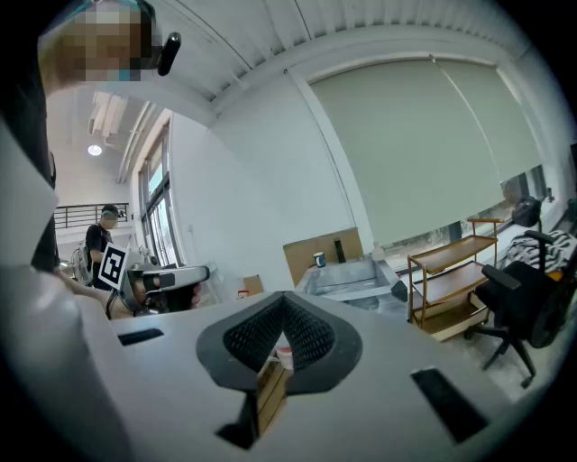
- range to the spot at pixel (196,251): 1.7 m
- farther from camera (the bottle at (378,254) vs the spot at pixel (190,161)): the spot at pixel (190,161)
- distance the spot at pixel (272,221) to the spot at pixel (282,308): 1.1 m
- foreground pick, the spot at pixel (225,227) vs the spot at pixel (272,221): the spot at pixel (272,221)
